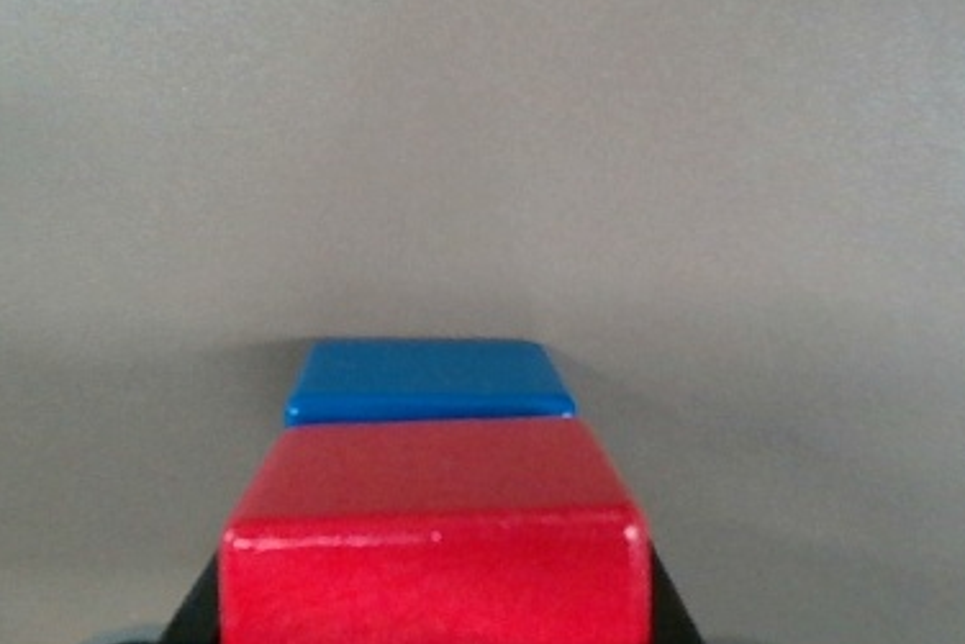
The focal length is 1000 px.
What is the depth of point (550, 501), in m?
0.12
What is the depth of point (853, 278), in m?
0.22
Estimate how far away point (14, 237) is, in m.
0.20
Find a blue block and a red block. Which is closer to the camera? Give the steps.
Blue block: pixel (352, 381), depth ≈ 17.8 cm
Red block: pixel (435, 581), depth ≈ 11.8 cm
Comparison: 11.8 < 17.8
Closer to the camera: red block
